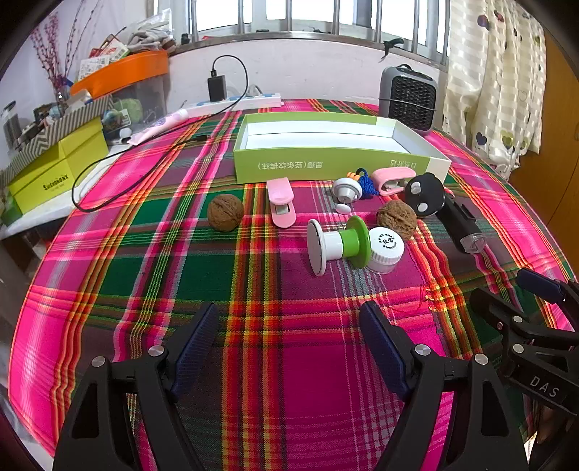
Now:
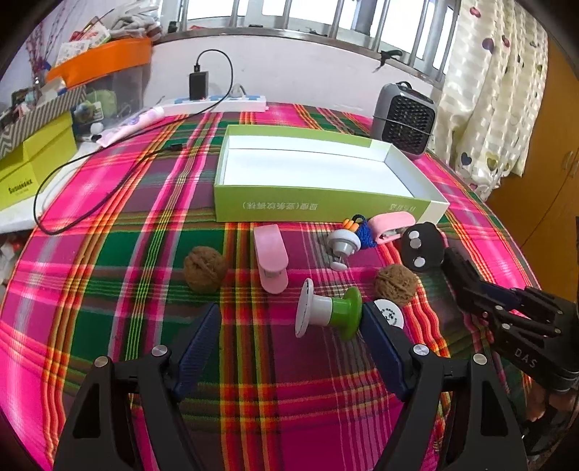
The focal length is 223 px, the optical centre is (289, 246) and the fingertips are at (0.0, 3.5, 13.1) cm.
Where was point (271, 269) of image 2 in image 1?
[278, 199]
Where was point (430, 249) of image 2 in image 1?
[432, 195]
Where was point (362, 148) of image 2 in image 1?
[369, 126]
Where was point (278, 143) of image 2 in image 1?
[291, 127]
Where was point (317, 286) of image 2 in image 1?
[324, 224]
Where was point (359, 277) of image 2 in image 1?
[364, 218]
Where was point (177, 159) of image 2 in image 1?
[203, 146]
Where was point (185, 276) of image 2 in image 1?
[208, 217]
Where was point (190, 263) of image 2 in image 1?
[213, 205]
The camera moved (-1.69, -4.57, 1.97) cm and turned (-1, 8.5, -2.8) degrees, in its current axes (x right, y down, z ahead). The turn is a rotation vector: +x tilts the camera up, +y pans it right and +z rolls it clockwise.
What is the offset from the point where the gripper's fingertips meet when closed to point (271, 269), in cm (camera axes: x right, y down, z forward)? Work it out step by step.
In image 1: (278, 199)
Lens distortion: small
Without the rotation = (278, 199) rotated by (1, -8.5, 2.8) degrees = (247, 193)
Parallax in y = 193 - 269 = -76 px
Pixels from centre = 193 - 246 = -53 px
Depth = (focal length * move down - pixels from centre * move ahead) / parallax = (223 * (-4.57) - (-53) * 1.97) / (-76) = (-1019.11 - (-104.41)) / (-76) = -914.7 / (-76) = 12.0 cm
Right of the camera = (x - centre x) * depth / focal length = (271 - 289) * 12.0 / 223 = -1.0 cm
Down from the camera = (y - centre y) * depth / focal length = (269 - 246) * 12.0 / 223 = 1.2 cm
Offset = (right, down, depth) - fingertips = (-1.0, 1.2, 12.0) - (0.0, 3.5, 13.1) = (-1.0, -2.3, -1.1) cm
Between the fingers? no
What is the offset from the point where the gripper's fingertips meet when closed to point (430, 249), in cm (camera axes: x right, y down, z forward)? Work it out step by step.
In image 1: (432, 195)
Lens distortion: too large to triangulate
Depth by eye ~ 16.3 cm
Right of the camera ~ 12.0 cm
Down from the camera ~ 0.2 cm
Offset = (right, down, depth) - fingertips = (12.0, 0.2, 16.3) - (0.0, 3.5, 13.1) = (12.0, -3.3, 3.2) cm
Between the fingers? no
